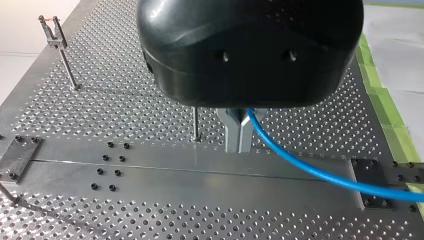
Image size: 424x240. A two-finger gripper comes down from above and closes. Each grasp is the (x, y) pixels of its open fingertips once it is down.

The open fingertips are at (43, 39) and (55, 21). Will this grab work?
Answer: Yes

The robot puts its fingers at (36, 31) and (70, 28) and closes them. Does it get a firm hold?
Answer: Yes

